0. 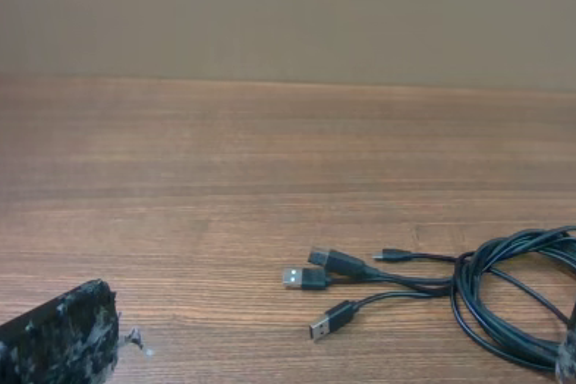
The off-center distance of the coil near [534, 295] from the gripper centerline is 126 mm right.
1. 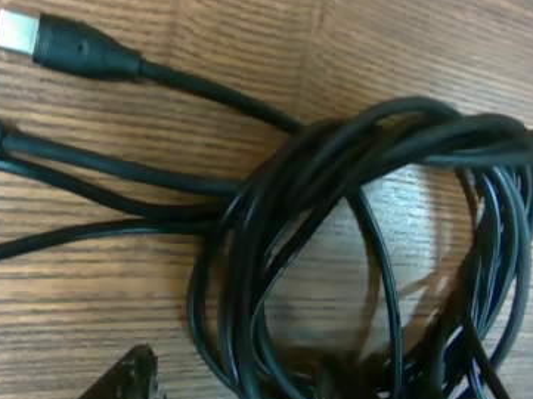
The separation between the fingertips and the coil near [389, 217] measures 78 mm.
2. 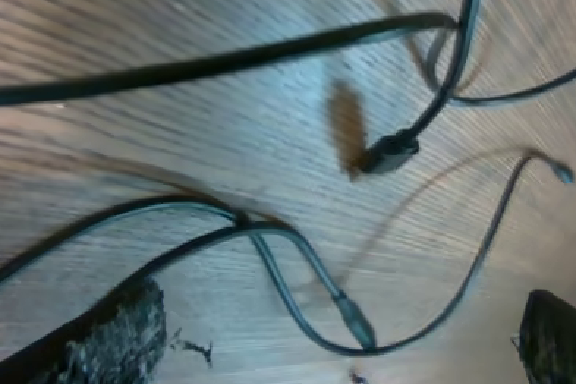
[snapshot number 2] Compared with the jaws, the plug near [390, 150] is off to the right.
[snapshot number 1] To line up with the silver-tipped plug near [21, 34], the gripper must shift left.
